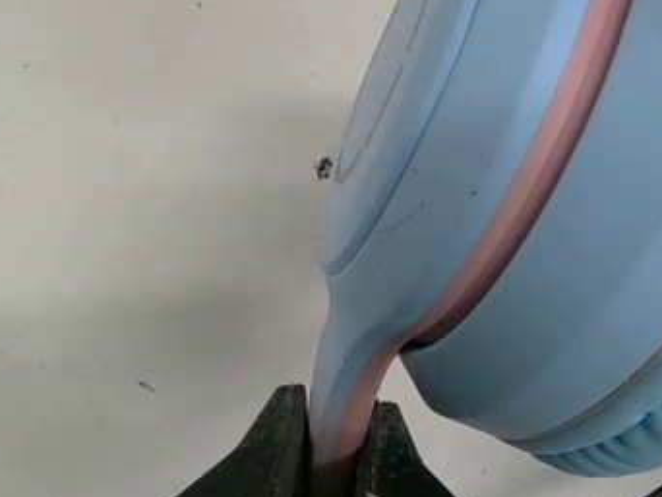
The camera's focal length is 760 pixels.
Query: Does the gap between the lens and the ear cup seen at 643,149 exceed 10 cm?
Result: no
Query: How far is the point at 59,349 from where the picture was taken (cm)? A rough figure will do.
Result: 28 cm
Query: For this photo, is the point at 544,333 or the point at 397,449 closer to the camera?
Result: the point at 544,333
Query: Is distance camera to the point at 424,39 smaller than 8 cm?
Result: no
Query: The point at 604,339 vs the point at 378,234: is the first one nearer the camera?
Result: yes
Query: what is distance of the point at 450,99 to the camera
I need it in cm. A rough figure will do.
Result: 9 cm
